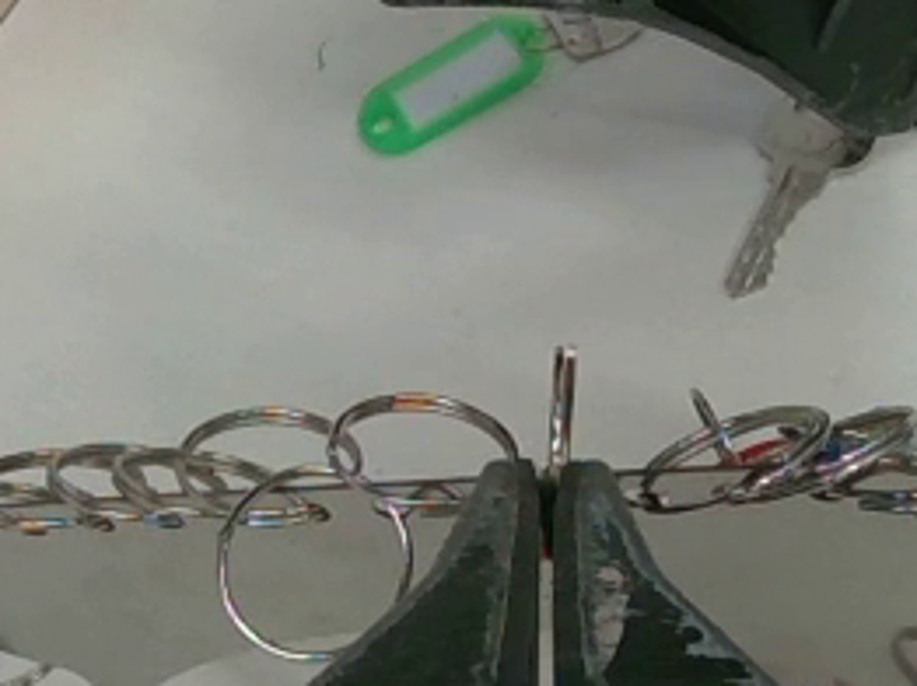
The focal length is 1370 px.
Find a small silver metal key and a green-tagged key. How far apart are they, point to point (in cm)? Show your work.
Small silver metal key: pixel (803, 148), depth ≈ 28.1 cm
Green-tagged key: pixel (491, 61), depth ≈ 31.9 cm
Gap in the image plane ≈ 7.1 cm
Depth gap = 31.9 - 28.1 = 3.8 cm
Total distance = √(gap in the image plane² + depth gap²) = √(7.1² + 3.8²) = 8.1 cm
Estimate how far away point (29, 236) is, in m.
0.332
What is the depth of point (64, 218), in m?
0.332
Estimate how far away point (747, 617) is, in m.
0.164
